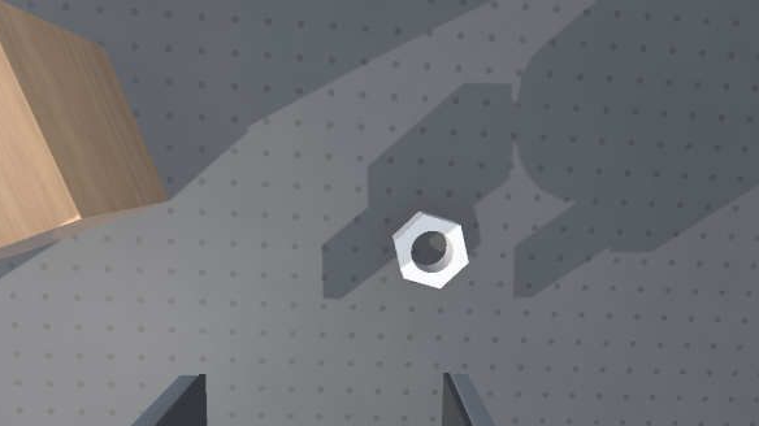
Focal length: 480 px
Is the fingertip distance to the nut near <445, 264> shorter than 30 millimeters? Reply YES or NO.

NO

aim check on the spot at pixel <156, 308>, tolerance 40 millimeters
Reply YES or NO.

NO

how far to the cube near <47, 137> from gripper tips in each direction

72 millimeters left, then 76 millimeters up, then 0 millimeters forward

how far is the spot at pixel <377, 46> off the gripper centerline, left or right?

16 millimeters right

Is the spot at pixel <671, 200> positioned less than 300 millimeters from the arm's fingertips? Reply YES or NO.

YES

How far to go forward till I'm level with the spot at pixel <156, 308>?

about 62 millimeters

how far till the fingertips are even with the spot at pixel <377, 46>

about 59 millimeters

